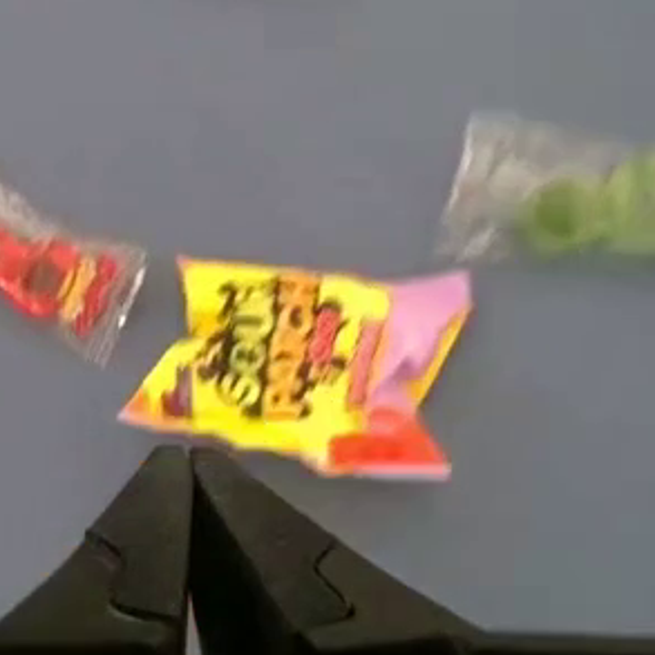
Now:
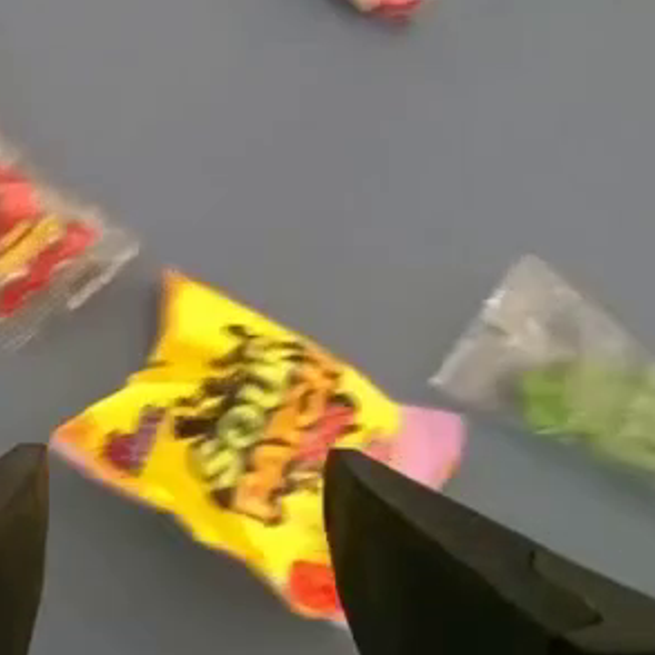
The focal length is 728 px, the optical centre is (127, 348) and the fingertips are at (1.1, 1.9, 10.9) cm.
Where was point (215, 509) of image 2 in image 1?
[251, 420]
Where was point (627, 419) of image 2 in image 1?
[635, 210]
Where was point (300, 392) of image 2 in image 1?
[287, 314]
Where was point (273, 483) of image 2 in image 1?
[292, 387]
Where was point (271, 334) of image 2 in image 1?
[252, 280]
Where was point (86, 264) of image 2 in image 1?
[122, 282]
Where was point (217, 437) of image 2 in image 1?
[232, 370]
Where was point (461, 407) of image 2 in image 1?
[466, 259]
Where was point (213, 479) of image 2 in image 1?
[241, 400]
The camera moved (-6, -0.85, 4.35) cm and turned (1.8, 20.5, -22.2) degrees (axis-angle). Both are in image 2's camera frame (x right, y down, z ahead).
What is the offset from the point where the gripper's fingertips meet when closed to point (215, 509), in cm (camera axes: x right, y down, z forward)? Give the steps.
In image 1: (251, 420)
Lens distortion: small
Without the rotation = (251, 420) rotated by (-1.8, -20.5, 22.2) degrees = (-48, 435)
Shift in x = -48 - 215 = -263 px
Pixels from centre = -48 - 127 = -175 px
Depth = (focal length * move right - pixels from centre * move ahead) / shift = (728 * (-6) - (-175) * 4.35) / (-263) = (-4368 - (-761.25)) / (-263) = -3606.75 / (-263) = 13.7 cm
Right of the camera = (x - centre x) * depth / focal length = (215 - 127) * 13.7 / 728 = 1.7 cm
Down from the camera = (y - centre y) * depth / focal length = (509 - 348) * 13.7 / 728 = 3.0 cm
From the fingertips = (right, down, depth) - fingertips = (1.7, 3.0, 13.7) - (1.1, 1.9, 10.9) = (0.6, 1.1, 2.8) cm
Between the fingers? no
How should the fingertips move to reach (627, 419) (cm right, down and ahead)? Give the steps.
In image 1: (635, 210)
Lens distortion: small
Without the rotation = (635, 210) rotated by (-1.8, -20.5, 22.2) degrees = (326, 378)
Shift in x = 326 - 627 = -301 px
Pixels from centre = 326 - 127 = 199 px
Depth = (focal length * move right - pixels from centre * move ahead) / shift = (728 * (-6) - 199 * 4.35) / (-301) = (-4368 - 865.65) / (-301) = -5233.65 / (-301) = 17.4 cm
Right of the camera = (x - centre x) * depth / focal length = (627 - 127) * 17.4 / 728 = 12.0 cm
Down from the camera = (y - centre y) * depth / focal length = (419 - 348) * 17.4 / 728 = 1.7 cm
From the fingertips = (right, down, depth) - fingertips = (12.0, 1.7, 17.4) - (1.1, 1.9, 10.9) = (10.9, -0.2, 6.5) cm
Between the fingers? no
